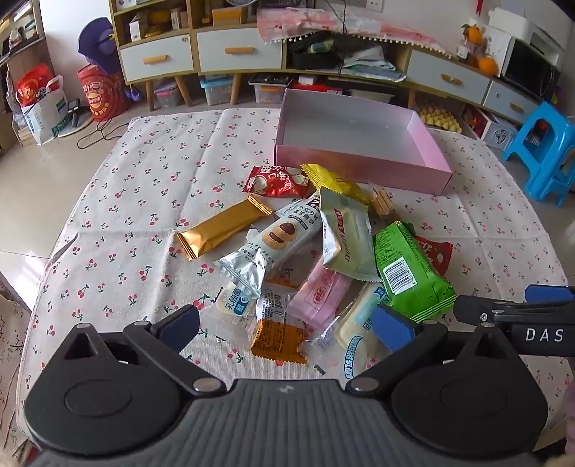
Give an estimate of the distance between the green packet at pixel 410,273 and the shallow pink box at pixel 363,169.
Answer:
0.178 metres.
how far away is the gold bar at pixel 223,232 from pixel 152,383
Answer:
0.229 metres.
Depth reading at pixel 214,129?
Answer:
0.420 metres.
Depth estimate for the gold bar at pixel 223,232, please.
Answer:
0.277 metres.
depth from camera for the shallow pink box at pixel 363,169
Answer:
0.330 metres.
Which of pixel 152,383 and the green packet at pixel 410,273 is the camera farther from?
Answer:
The green packet at pixel 410,273.
